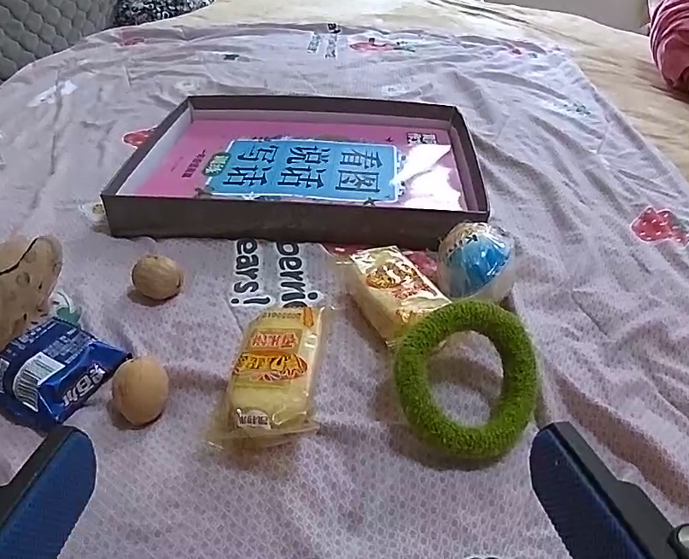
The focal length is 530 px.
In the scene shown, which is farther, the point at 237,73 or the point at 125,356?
the point at 237,73

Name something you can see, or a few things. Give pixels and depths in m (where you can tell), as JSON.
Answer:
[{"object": "green fuzzy ring", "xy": [467, 378]}, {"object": "blue snack packet", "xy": [49, 372], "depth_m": 0.238}, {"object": "blue-and-white ball", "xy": [480, 261], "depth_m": 0.294}, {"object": "dark shallow box", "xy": [296, 220], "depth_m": 0.381}]

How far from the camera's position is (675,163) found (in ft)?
1.813

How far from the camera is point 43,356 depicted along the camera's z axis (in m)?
0.248

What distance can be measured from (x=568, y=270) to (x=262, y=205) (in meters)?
0.228

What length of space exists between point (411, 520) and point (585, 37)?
1.383m

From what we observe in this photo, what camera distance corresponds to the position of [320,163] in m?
0.484

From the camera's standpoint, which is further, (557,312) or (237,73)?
(237,73)

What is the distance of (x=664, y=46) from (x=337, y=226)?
84.6cm

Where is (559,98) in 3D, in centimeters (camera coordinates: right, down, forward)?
(30.9, -25.6, 67.1)

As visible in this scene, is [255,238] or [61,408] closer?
[61,408]

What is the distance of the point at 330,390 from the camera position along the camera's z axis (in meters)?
0.263

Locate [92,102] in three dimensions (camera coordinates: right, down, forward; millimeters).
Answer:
(-332, -236, 612)

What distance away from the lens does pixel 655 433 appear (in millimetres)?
233

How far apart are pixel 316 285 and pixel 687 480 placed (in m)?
0.254

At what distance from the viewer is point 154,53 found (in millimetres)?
774

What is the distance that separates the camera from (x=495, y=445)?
0.730 ft

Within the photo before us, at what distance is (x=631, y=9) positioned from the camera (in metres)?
2.398
